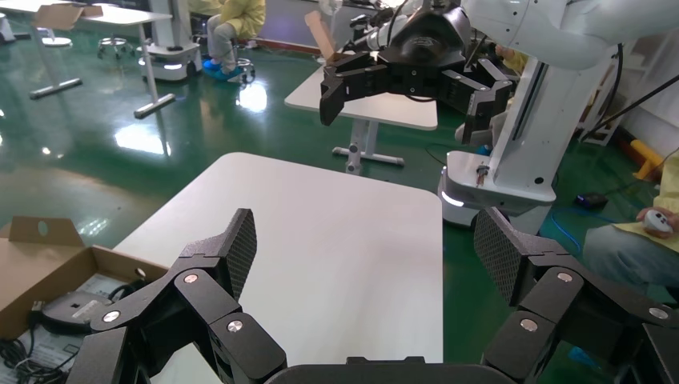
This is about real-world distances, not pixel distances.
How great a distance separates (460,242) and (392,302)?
150.3 cm

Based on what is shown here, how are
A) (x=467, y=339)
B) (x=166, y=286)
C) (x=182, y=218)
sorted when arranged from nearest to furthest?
(x=166, y=286) → (x=182, y=218) → (x=467, y=339)

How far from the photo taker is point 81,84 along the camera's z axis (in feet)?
10.913

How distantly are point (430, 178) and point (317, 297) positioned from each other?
2062 mm

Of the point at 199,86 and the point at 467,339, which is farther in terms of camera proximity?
the point at 199,86

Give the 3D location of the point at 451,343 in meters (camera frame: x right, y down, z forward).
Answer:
(0.459, 0.608, 1.429)

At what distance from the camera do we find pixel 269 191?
0.801 m

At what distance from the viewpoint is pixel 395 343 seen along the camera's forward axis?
0.508 m

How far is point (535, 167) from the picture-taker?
163.7cm

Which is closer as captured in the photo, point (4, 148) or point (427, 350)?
point (427, 350)

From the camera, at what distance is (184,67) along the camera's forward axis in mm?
3525

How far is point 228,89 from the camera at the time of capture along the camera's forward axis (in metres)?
3.530

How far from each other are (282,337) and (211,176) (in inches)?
18.69

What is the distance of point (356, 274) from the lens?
0.614 metres

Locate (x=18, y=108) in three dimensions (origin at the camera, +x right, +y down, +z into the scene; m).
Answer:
(-2.558, -0.700, 2.749)

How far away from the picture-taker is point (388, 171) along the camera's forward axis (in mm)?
2522

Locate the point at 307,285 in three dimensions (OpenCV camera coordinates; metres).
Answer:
(-0.056, 0.149, 0.585)

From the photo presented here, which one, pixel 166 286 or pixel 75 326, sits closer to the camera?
pixel 166 286

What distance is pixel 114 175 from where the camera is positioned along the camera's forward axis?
2.092 meters

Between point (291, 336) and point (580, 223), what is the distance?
7.841ft

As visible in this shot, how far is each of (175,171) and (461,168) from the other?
5.658 feet

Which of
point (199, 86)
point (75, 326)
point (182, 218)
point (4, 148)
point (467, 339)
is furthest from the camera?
point (199, 86)

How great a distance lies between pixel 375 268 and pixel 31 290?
511 mm
